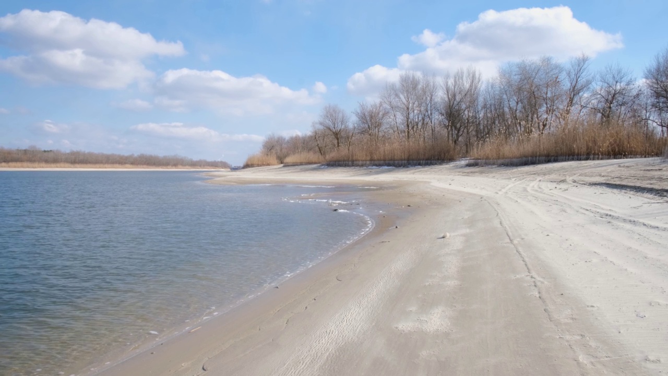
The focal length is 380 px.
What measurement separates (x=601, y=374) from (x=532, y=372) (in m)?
0.37

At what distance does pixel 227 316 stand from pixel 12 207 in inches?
674

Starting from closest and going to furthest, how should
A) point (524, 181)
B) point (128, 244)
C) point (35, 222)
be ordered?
1. point (128, 244)
2. point (35, 222)
3. point (524, 181)

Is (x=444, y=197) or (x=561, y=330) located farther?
(x=444, y=197)

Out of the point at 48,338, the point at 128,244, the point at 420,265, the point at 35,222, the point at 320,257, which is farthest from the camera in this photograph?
the point at 35,222

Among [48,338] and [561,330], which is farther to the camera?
[48,338]

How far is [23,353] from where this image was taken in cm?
365

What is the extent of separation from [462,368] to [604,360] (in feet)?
2.81

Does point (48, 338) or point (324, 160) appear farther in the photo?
point (324, 160)

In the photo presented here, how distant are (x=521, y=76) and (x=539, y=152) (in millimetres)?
22324

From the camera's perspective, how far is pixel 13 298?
5.11 m

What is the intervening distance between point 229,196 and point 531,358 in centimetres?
1888

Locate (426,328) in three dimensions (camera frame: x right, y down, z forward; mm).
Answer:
(783, 1192, 3234)

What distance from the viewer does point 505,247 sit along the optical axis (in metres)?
5.57

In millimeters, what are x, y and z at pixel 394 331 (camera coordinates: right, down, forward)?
(519, 1228, 3248)

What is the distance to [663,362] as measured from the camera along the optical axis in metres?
2.25

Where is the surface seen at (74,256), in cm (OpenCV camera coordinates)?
(-503, 133, 738)

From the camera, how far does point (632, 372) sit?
7.27 ft

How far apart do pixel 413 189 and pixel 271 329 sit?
15.3m

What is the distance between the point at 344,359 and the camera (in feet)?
9.50

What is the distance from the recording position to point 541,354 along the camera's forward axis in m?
2.58

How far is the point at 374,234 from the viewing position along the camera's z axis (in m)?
8.48

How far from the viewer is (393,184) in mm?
22969
